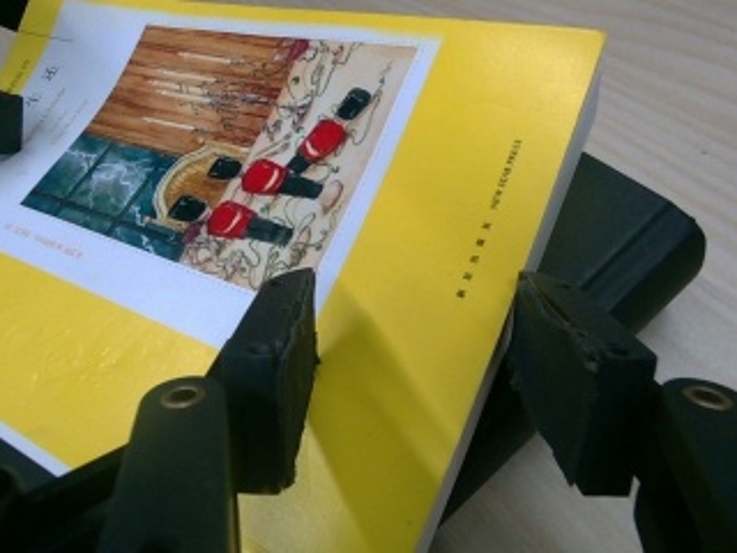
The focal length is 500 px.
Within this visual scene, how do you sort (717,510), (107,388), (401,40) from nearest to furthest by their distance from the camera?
(717,510) → (107,388) → (401,40)

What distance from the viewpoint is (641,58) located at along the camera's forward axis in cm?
19.7

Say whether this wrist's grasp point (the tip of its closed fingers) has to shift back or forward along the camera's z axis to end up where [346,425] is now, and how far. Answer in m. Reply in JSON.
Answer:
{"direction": "back", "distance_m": 0.025}

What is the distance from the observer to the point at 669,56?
194mm

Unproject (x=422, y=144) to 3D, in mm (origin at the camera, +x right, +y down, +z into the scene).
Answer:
(12, -28, 107)

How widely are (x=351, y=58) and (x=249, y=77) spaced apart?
0.038 metres

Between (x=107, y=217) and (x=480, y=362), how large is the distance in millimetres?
120

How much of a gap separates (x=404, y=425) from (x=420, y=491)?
0.011 meters

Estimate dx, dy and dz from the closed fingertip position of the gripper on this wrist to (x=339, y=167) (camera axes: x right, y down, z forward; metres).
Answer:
(-0.016, -0.032, 0.004)

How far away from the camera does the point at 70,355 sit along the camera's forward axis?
0.117 metres

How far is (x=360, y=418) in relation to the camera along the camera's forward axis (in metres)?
0.087

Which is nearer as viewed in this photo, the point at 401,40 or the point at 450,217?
the point at 450,217

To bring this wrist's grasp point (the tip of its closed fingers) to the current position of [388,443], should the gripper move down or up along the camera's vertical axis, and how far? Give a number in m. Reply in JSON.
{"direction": "down", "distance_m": 0.022}

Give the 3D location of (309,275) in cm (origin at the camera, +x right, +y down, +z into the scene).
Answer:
(-1.1, 0.0, 9.3)

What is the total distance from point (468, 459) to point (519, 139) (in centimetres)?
6.8

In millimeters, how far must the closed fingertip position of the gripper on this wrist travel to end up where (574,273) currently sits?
42

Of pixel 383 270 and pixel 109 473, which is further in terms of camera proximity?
pixel 383 270

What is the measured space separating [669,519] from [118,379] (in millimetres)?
101

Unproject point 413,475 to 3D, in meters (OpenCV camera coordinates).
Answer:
(0.007, 0.032, 0.081)

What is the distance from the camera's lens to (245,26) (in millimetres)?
164

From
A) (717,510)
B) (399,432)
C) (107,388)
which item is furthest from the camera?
(107,388)

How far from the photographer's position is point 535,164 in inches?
3.78

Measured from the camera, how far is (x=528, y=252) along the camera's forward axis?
91 millimetres

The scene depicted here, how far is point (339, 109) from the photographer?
12.7 cm

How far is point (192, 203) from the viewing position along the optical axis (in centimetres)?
14.1

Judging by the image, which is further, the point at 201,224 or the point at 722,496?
the point at 201,224

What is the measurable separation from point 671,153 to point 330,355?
0.150m
